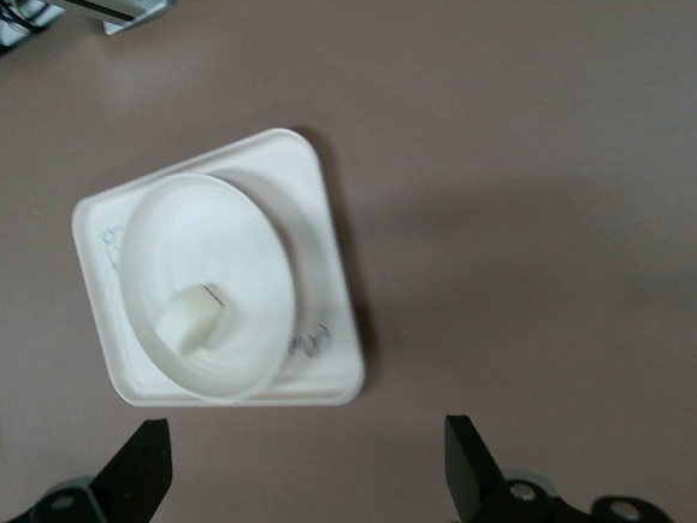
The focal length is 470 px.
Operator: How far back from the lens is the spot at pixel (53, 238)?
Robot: Estimated at 0.520 meters.
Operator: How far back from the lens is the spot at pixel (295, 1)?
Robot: Estimated at 0.339 meters.
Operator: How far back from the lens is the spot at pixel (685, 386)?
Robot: Estimated at 0.272 meters.
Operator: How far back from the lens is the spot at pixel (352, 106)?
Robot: Estimated at 0.334 meters.
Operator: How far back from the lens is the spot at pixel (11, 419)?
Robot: Estimated at 0.631 meters.
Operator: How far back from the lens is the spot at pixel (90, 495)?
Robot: Estimated at 0.107 meters.
